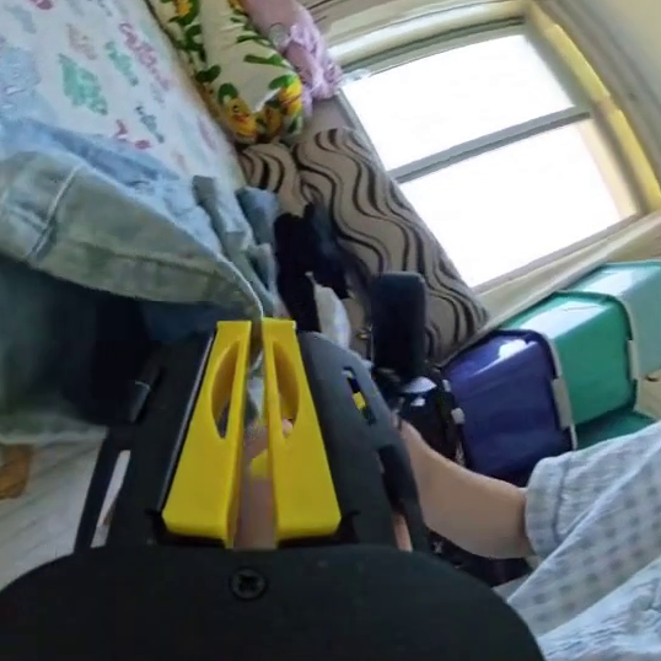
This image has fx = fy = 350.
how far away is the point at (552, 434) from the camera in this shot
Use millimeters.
1025 mm.
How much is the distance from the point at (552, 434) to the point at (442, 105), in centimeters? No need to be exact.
197 cm.
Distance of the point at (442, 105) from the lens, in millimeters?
1912 mm.
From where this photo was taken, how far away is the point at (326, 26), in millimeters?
1625 mm.
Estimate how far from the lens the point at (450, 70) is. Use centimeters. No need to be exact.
189 cm.
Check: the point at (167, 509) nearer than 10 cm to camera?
Yes.
